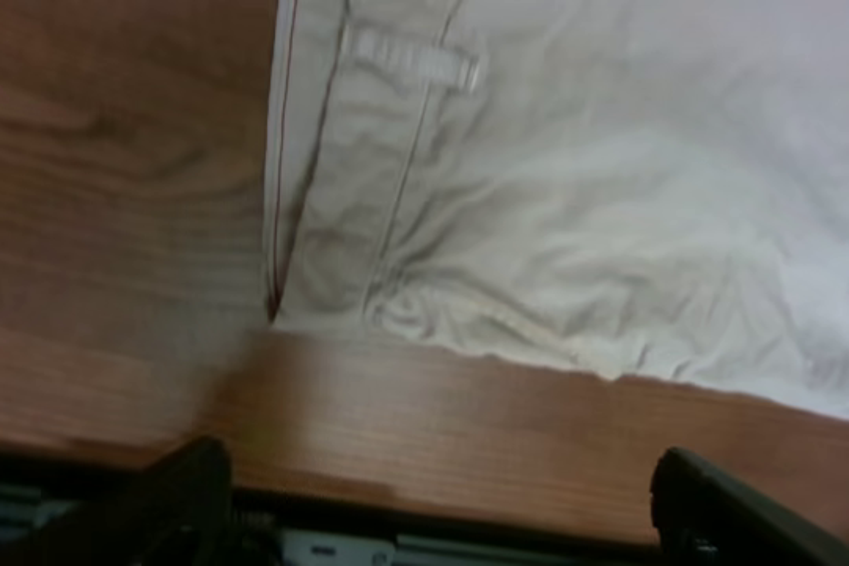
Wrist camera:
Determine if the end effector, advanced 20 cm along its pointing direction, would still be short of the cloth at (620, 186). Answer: no
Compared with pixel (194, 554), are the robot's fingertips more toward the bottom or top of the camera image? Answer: top
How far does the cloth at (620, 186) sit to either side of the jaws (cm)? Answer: 8.2 cm right
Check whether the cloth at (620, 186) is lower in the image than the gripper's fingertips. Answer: no
